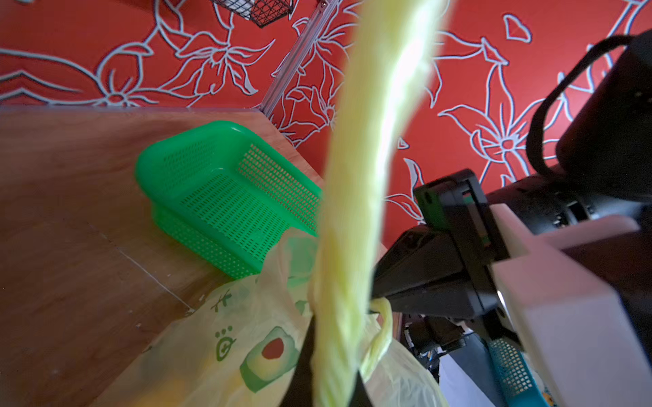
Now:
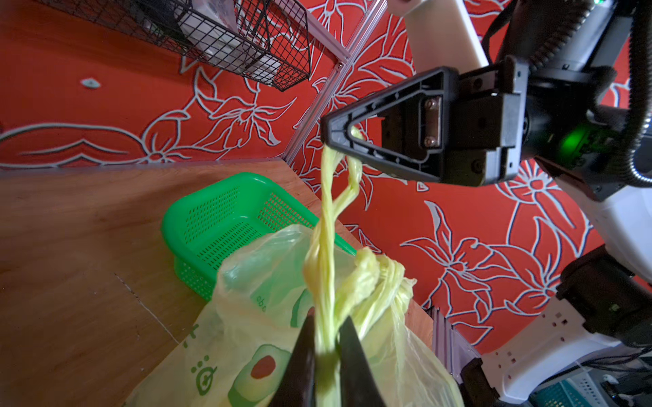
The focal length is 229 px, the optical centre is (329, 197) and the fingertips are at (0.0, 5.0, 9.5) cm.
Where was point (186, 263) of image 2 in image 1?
[168, 212]
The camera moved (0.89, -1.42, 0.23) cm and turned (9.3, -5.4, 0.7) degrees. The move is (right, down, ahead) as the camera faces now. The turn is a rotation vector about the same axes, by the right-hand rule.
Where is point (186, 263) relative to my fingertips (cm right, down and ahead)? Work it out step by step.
In image 1: (168, 212)
Lens distortion: small, but non-square pixels can throw off triangulation
Depth by eye ≈ 28.4 cm
Right of the camera ≈ -17.8 cm
Down from the camera ≈ 7.8 cm
Offset = (right, down, depth) - fingertips = (-17.8, 7.8, 28.4) - (0.0, 5.0, 9.5) = (-17.8, 2.8, 18.9) cm
Would the fingertips close on that exact spot? no
